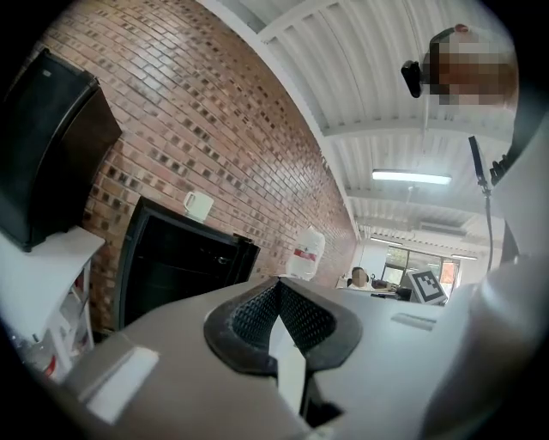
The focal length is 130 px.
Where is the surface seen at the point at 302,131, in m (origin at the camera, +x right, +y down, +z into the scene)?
(0.284, -0.924, 1.254)

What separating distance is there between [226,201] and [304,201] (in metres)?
0.923

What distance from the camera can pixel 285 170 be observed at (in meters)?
1.150

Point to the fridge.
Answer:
(171, 266)

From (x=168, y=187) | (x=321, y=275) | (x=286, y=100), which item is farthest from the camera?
(x=321, y=275)

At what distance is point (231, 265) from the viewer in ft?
1.484

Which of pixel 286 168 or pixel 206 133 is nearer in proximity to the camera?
pixel 206 133

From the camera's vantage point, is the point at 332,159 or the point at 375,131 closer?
the point at 375,131

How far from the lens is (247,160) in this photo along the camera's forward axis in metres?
0.856

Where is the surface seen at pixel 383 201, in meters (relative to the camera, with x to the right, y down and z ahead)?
(2.621, -0.364, 2.617)

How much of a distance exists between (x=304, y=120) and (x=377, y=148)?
127.9cm

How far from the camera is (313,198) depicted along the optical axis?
1608 mm

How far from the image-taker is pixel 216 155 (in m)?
0.695

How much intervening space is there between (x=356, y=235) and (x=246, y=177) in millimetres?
4826

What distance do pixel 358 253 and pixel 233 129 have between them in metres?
5.512

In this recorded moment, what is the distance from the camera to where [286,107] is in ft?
3.390

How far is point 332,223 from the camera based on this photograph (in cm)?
225.6

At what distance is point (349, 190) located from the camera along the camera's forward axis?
285.4 cm
